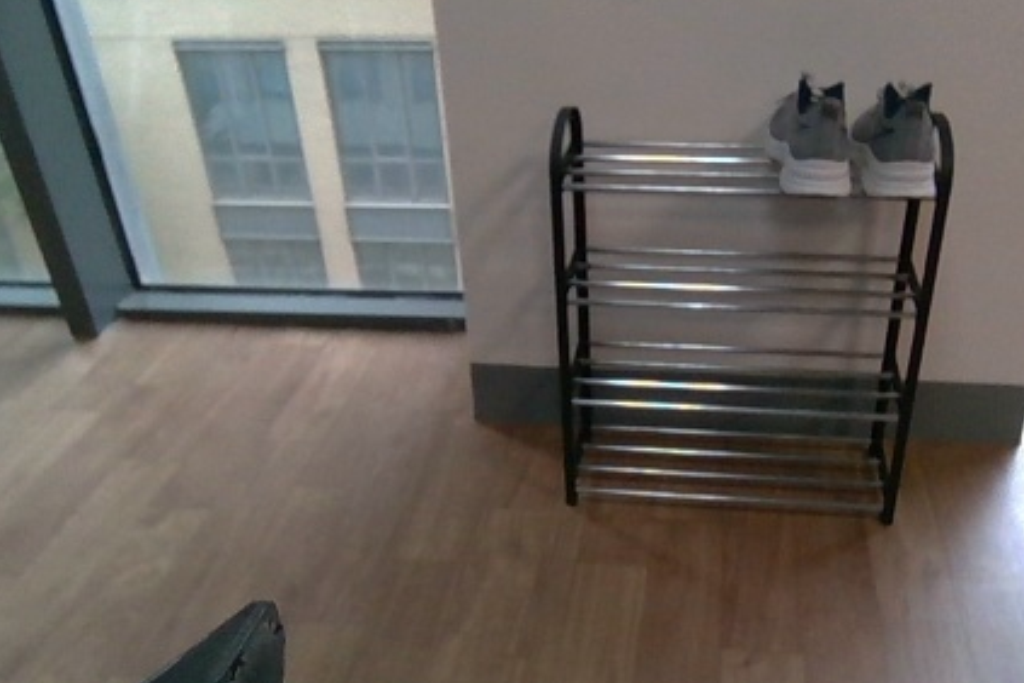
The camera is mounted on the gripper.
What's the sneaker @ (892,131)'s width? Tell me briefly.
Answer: Something like 9.4 cm.
